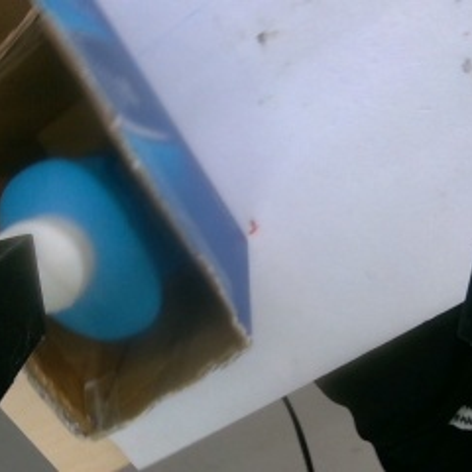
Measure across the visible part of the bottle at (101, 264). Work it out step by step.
Real span ≈ 8.2 cm
Endpoints: (30, 167), (147, 325)
Span in the image = sqrt((147 - 30)^2 + (325 - 167)^2) = 197 px
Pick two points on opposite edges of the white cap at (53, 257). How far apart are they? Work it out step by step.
Real span ≈ 3.0 cm
Endpoints: (25, 221), (80, 292)
Span in the image = sqrt((80 - 25)^2 + (292 - 221)^2) = 90 px
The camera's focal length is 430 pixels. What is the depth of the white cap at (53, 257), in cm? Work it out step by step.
Depth = focal length * real span / span in the image = 430 * 3.0 / 90 = 14.3 cm
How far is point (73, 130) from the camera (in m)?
0.315
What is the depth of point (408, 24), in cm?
28.9
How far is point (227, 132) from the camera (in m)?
0.313
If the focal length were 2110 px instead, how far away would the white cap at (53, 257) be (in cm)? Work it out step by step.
Depth = focal length * real span / span in the image = 2110 * 3.0 / 90 = 70.3 cm
